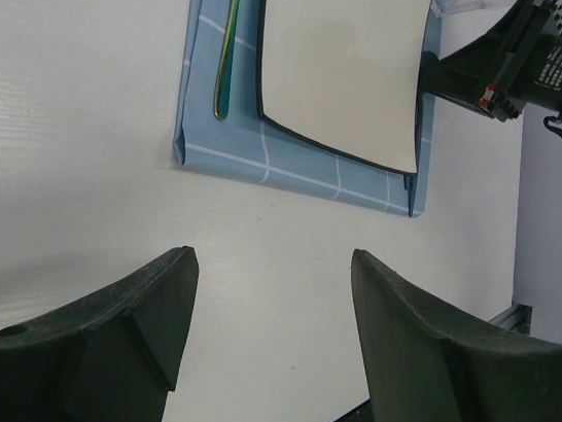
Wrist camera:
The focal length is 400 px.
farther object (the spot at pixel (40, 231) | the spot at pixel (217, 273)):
The spot at pixel (217, 273).
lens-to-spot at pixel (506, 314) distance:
0.730 meters.
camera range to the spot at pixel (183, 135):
0.237 meters.
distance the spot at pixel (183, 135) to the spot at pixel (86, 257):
0.086 meters.
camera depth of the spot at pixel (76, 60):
0.200 meters.
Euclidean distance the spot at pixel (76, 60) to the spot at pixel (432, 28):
0.388 meters.
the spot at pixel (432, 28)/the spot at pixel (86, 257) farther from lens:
The spot at pixel (432, 28).
